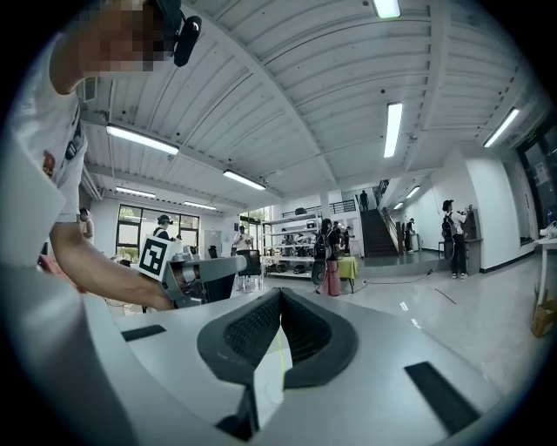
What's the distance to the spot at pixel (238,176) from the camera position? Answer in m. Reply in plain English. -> The spot at pixel (238,176) is at a depth of 2.64 m.
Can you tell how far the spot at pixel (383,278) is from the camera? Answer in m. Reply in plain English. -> The spot at pixel (383,278) lies at roughly 2.72 m from the camera.
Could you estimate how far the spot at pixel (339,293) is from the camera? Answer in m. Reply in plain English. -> Measured from the camera, the spot at pixel (339,293) is 2.33 m away.
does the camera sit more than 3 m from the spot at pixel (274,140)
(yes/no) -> no
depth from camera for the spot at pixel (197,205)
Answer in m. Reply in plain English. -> In camera coordinates, the spot at pixel (197,205) has a depth of 4.32 m.
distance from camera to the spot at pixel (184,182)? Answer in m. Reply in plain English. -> The spot at pixel (184,182) sits 3.22 m from the camera.
